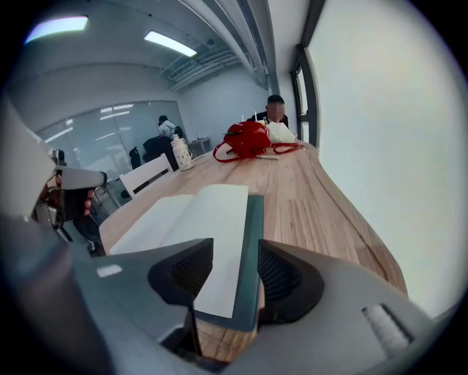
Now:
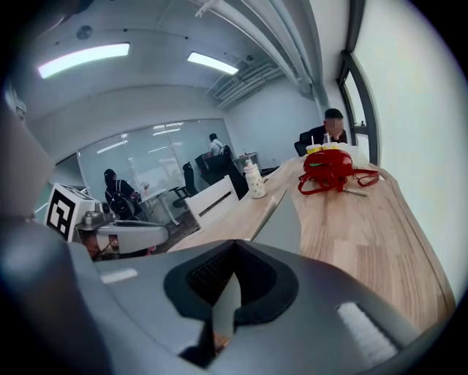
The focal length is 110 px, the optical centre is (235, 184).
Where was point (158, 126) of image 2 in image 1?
[105, 109]
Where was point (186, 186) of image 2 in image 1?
hidden
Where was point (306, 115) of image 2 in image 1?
[259, 103]
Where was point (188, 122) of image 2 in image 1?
[138, 104]
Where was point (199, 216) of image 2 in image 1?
[134, 192]
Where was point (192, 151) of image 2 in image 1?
[140, 136]
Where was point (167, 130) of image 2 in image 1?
[115, 113]
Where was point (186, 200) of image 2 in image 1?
[121, 177]
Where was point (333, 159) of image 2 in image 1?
[247, 129]
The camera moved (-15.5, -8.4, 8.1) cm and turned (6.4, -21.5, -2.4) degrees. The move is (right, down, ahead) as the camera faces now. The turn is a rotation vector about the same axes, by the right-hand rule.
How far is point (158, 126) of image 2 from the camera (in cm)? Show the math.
Match in image 1: (105, 109)
Lens distortion: too large to triangulate
Depth ≈ 225.8 cm
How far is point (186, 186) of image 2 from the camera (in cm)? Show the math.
Match in image 1: hidden, so can't triangulate
Depth ≈ 222.8 cm
